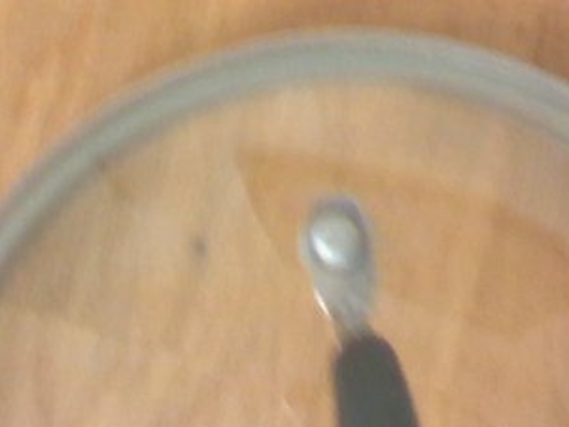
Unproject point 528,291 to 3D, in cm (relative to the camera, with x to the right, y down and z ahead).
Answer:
(4.8, 1.5, 22.9)

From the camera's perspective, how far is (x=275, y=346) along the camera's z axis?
22.7 cm

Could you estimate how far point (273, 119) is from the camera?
9.04 inches

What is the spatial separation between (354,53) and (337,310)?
0.169ft

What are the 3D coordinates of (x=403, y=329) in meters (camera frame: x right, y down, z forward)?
(0.024, 0.023, 0.228)

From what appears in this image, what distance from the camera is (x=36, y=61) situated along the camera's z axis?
23.0 cm

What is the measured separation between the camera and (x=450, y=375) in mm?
228

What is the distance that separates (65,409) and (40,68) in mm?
68

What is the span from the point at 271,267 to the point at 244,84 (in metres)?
0.037

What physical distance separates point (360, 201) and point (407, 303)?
0.88 inches

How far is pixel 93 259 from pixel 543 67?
98 millimetres

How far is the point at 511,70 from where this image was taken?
0.230m

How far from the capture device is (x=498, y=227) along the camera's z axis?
230mm

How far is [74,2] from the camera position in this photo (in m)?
0.231

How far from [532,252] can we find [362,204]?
3.5 cm

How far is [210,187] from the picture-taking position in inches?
9.00

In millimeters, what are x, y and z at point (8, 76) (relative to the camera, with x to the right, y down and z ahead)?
(-56, -28, 230)

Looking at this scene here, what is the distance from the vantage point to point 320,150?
230mm
